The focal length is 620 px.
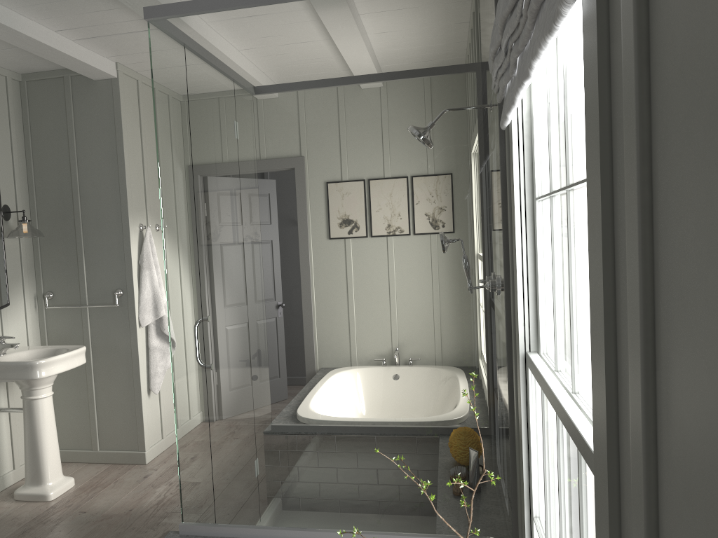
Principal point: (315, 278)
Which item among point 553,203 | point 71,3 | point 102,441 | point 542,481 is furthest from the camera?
point 102,441

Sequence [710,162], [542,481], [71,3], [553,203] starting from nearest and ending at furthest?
[710,162] < [553,203] < [542,481] < [71,3]

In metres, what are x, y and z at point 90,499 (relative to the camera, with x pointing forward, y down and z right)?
(3.81, 1.36, -1.38)

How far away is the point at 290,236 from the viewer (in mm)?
2130

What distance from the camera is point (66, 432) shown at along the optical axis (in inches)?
177

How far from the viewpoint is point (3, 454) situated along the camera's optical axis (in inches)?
159

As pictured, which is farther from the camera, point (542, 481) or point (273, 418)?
point (273, 418)

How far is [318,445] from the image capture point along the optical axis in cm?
216

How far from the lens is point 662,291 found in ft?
1.94

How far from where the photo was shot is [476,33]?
6.42 ft

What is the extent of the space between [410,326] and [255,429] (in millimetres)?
666

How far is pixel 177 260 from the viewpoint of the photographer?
222cm

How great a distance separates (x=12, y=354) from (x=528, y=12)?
3845 millimetres

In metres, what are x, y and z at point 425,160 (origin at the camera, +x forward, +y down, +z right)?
(2.02, -0.38, 0.36)

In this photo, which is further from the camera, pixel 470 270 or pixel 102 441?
pixel 102 441

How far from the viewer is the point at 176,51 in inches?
85.2

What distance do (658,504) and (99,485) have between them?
156 inches

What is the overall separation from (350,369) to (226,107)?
100 centimetres

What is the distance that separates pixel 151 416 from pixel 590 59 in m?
4.22

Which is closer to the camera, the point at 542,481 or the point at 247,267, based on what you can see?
the point at 542,481

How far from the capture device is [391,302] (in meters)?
2.07

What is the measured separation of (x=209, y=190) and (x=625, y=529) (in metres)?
1.72

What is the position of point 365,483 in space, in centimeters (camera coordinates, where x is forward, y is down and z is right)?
(214, 71, 17)
